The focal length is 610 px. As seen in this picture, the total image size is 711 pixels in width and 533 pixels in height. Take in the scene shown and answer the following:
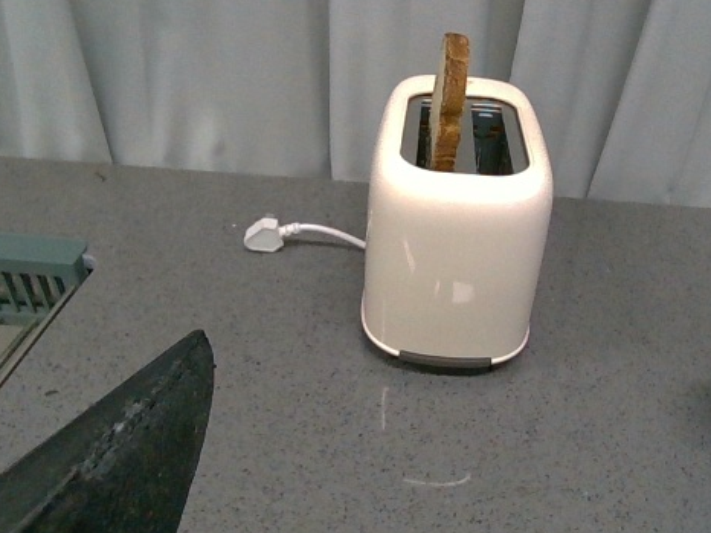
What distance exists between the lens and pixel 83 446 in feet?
0.24

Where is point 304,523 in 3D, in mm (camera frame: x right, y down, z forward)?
(-30, 155, 377)

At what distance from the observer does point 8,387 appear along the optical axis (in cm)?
47.4

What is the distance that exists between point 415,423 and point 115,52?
53.3 centimetres

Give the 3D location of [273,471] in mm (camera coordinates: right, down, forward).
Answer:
(-52, 133, 407)

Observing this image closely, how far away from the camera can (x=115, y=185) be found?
2.371 feet

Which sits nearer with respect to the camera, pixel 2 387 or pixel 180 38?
pixel 2 387

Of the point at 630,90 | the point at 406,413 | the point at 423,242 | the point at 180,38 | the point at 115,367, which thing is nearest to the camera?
the point at 423,242

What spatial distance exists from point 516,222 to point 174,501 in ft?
1.10

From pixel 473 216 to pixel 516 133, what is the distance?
10.6 cm

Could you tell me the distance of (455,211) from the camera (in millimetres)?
390

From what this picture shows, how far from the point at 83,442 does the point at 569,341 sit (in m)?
0.48

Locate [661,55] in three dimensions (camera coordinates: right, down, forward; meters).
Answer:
(0.307, -0.212, 0.579)

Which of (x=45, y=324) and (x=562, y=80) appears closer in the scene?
(x=45, y=324)

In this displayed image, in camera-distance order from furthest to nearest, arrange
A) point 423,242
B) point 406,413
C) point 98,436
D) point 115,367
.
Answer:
1. point 115,367
2. point 406,413
3. point 423,242
4. point 98,436

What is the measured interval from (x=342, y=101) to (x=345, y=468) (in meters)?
0.41

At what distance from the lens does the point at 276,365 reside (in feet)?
1.59

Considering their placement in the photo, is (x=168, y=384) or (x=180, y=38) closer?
(x=168, y=384)

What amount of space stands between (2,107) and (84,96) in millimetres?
116

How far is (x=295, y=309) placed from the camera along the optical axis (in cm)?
53.8

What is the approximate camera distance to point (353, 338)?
50.7 centimetres

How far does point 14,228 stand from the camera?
65.3 cm

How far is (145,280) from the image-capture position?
0.58 metres
